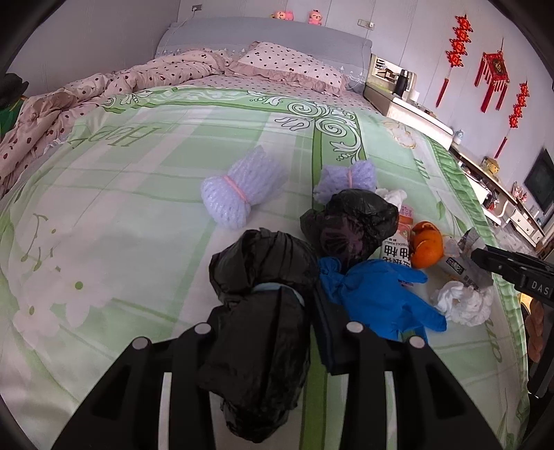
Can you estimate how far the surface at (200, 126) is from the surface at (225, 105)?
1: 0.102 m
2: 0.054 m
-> 1
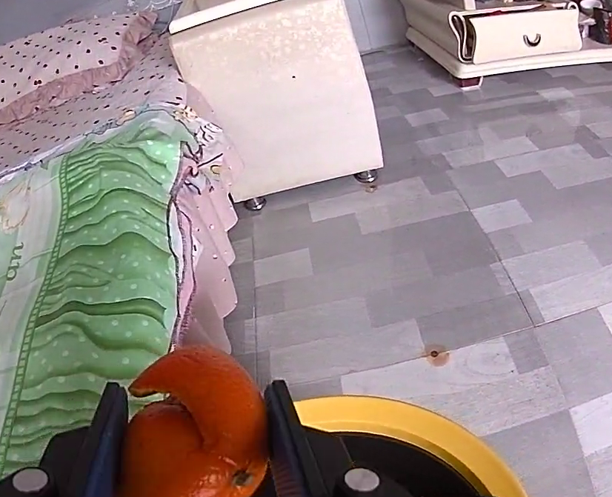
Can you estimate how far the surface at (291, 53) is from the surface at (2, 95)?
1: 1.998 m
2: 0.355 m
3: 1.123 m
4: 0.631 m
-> 3
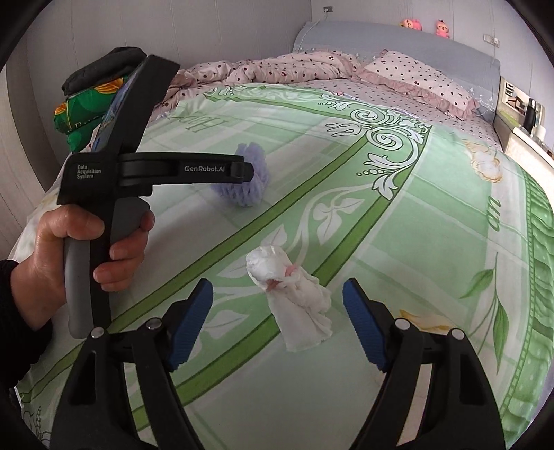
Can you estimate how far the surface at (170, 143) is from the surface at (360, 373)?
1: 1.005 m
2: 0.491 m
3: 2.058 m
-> 2
